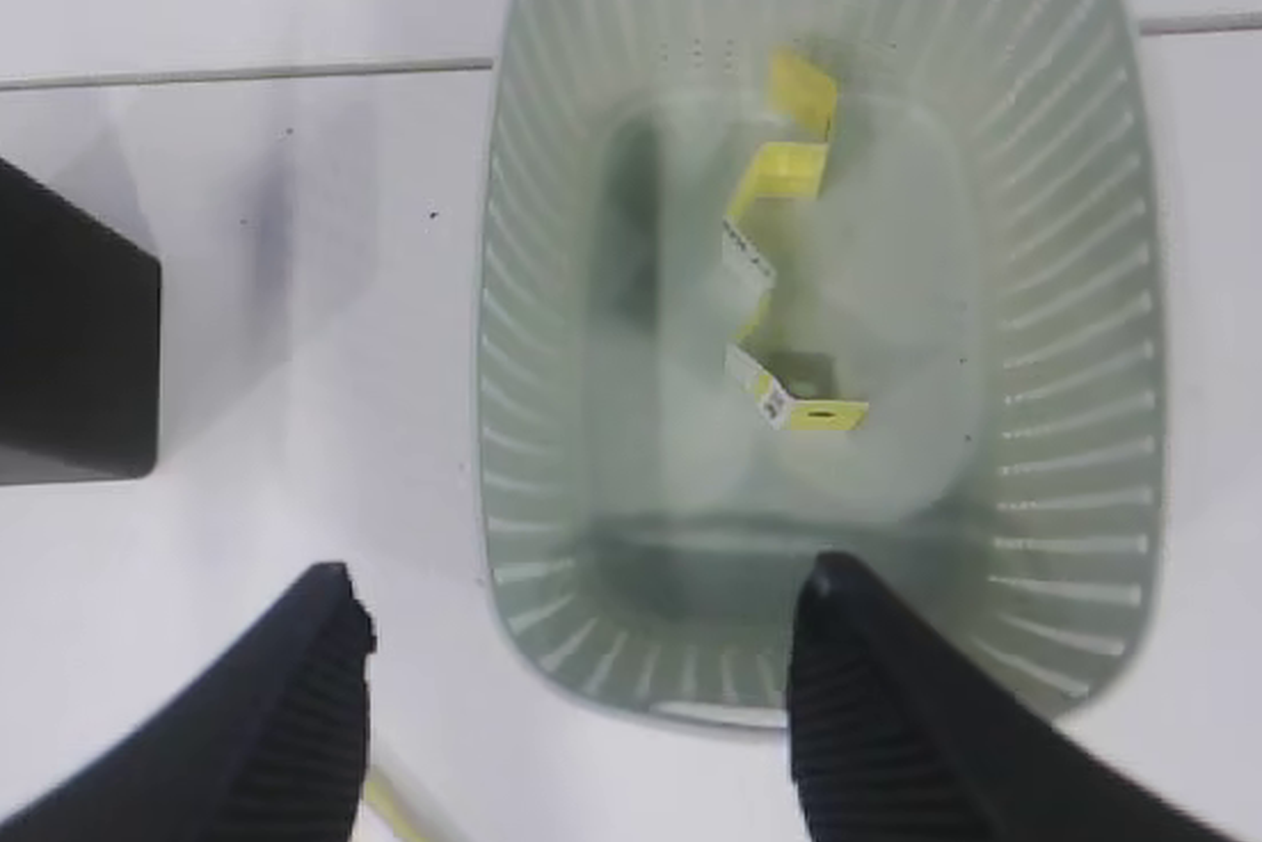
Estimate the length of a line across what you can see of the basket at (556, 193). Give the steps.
Physical size ≈ 15.6 cm
Edge pixels: (481, 290), (1162, 290)
Size in the image = 1162 - 481 = 681 px
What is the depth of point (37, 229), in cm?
29.8
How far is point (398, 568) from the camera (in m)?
0.34
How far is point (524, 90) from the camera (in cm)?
30.1
